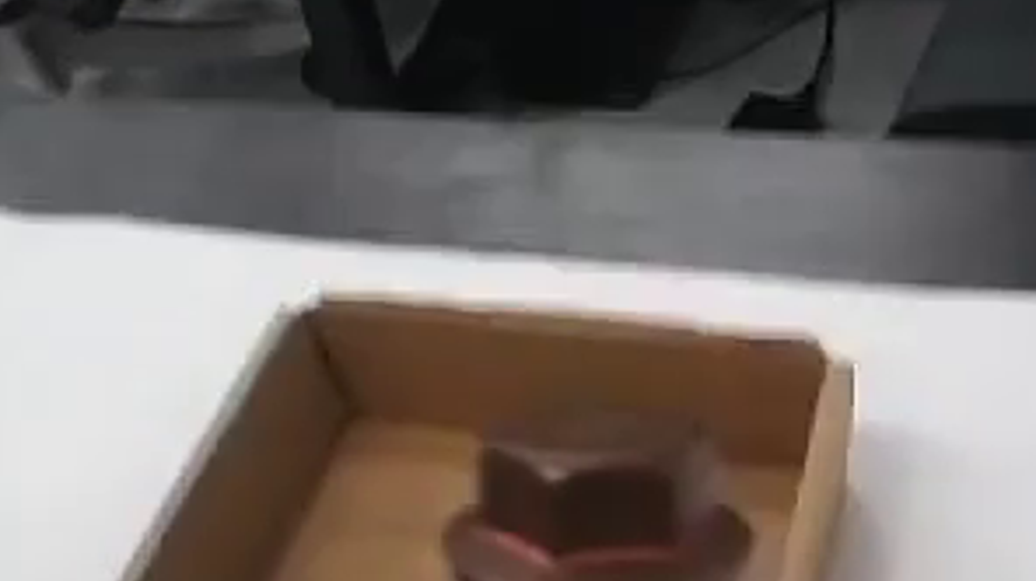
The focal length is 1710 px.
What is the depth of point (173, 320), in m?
0.526
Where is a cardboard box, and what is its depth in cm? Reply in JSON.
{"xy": [288, 554], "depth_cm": 44.6}
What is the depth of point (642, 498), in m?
0.103
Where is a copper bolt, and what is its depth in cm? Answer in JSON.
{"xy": [600, 505], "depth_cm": 10.3}
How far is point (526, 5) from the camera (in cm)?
176.0
